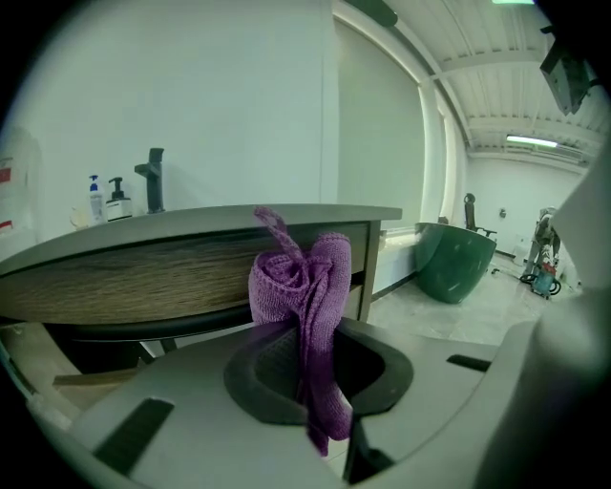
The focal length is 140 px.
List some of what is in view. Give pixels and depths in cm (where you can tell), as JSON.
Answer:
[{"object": "dark green tub", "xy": [457, 258]}, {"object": "cloth", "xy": [305, 287], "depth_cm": 9.2}, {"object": "dark faucet", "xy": [153, 177]}]

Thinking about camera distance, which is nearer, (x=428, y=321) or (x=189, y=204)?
(x=189, y=204)

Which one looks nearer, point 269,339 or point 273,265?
point 269,339

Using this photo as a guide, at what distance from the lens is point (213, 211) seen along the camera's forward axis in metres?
0.06

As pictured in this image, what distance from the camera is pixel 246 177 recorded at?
0.48m

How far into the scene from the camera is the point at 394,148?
3.344 feet

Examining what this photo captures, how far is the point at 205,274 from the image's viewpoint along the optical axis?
75 mm

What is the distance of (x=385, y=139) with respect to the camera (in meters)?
0.94

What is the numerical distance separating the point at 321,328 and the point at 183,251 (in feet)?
0.31

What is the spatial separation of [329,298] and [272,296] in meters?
0.04

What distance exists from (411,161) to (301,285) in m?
1.78

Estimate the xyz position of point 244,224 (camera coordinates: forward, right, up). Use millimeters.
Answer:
(69, -33, 10)

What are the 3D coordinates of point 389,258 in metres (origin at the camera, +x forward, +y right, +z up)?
(1.071, 0.630, -0.111)

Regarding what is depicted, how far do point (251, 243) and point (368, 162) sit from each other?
1.12 metres

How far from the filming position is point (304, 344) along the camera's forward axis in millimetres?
87

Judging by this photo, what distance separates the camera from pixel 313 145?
1.836 feet

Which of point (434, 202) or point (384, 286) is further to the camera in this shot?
point (434, 202)

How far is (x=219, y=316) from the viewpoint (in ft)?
0.28
